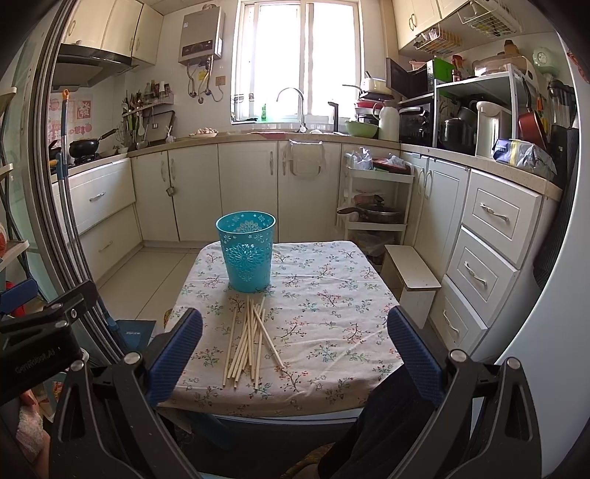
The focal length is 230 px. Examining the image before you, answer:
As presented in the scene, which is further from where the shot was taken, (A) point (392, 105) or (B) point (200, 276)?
(A) point (392, 105)

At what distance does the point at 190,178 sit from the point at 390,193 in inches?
49.38

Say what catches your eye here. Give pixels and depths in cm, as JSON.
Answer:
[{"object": "desk", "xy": [331, 313], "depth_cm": 44.8}]

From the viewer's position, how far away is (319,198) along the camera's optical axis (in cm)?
134.2

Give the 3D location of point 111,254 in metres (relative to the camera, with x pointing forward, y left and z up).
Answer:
(1.146, 1.224, -0.052)

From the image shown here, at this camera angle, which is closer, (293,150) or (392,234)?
(293,150)

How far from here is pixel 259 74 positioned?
57.25 inches

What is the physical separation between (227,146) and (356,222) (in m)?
0.862

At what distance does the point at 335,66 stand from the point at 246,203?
1373 millimetres

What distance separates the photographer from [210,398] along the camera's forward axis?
10.50 inches

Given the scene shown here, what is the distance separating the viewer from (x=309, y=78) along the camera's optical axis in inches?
58.08

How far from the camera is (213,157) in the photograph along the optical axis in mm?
1242

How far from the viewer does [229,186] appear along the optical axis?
132.5 centimetres

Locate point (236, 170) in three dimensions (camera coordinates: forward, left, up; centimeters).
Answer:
(128.0, 35.1, 46.0)

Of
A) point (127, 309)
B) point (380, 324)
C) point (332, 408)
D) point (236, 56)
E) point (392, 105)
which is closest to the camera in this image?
point (332, 408)

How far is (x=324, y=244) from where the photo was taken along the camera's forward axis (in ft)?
2.366

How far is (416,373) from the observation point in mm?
73

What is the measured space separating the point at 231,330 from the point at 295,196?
3.488ft
